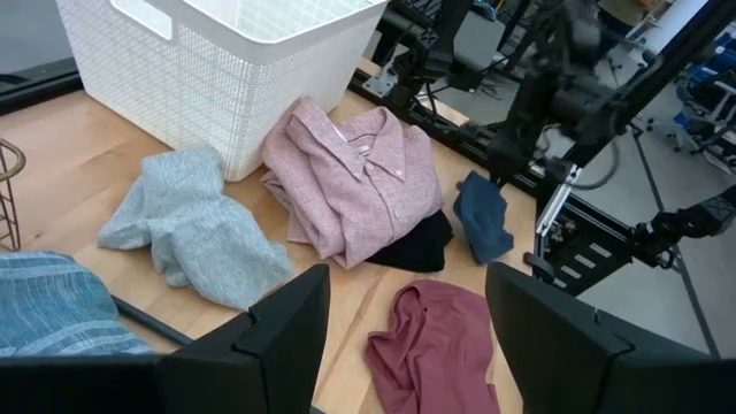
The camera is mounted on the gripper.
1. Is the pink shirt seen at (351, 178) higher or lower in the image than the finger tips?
Higher.
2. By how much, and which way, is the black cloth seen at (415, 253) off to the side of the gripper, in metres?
0.051 metres right.
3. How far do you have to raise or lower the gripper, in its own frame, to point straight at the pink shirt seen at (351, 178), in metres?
0.070 metres down.
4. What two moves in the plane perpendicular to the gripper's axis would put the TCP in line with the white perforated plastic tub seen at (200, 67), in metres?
0.191 metres left, 0.064 metres up.
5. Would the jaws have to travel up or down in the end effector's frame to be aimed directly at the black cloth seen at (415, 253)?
Down.
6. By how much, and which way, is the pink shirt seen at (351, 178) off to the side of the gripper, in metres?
0.037 metres left.
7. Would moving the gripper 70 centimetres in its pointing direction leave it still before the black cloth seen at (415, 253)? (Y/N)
N.
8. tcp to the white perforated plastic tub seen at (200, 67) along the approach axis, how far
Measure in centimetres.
32.0 centimetres.
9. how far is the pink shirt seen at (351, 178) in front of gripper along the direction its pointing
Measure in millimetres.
370 millimetres.
